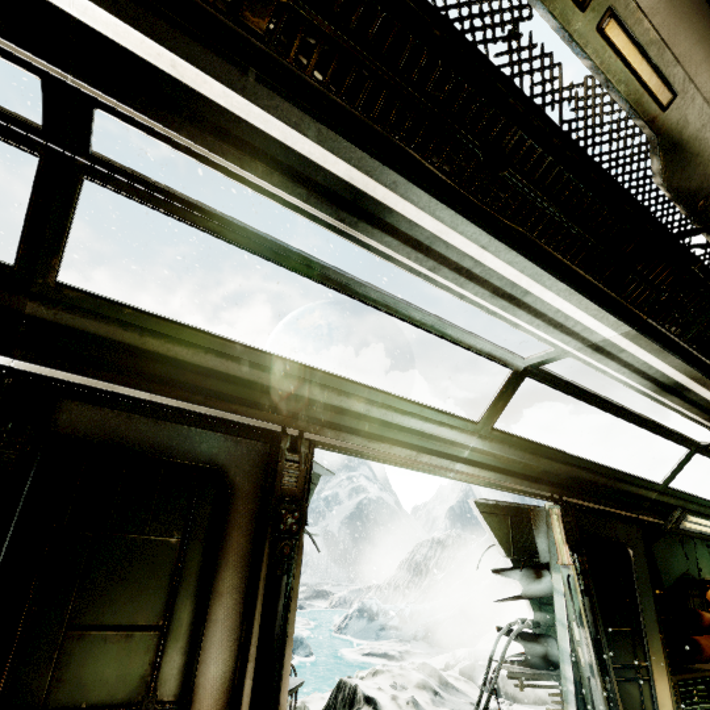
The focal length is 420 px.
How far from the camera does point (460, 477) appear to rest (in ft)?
13.7

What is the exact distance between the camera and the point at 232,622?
260 cm

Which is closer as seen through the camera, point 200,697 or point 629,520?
point 200,697

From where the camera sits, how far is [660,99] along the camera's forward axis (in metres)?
2.26

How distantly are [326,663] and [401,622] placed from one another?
478 cm

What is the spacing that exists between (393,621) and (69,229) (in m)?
19.1

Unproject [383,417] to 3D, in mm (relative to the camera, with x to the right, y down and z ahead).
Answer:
(233, 530, 3509)

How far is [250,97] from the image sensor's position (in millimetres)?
1796

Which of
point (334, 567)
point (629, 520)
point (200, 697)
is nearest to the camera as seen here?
point (200, 697)

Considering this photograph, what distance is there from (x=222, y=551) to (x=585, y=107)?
332 cm

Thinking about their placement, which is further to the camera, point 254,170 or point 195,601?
point 195,601

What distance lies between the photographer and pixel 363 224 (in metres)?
2.40

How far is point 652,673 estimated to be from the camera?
4847 mm

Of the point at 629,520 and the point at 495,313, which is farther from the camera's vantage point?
the point at 629,520

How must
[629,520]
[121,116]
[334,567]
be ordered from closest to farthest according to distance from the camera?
[121,116]
[629,520]
[334,567]

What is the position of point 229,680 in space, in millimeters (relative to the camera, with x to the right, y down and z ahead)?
(-782, 2024, 2480)

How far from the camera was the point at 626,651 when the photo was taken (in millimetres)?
4800

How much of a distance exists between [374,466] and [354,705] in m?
70.7

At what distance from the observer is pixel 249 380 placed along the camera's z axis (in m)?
2.94

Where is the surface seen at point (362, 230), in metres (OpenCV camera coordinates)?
(0.04, -0.70, 2.44)

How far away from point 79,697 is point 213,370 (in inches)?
75.9

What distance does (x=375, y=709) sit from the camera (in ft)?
19.2

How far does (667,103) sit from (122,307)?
3.14 m
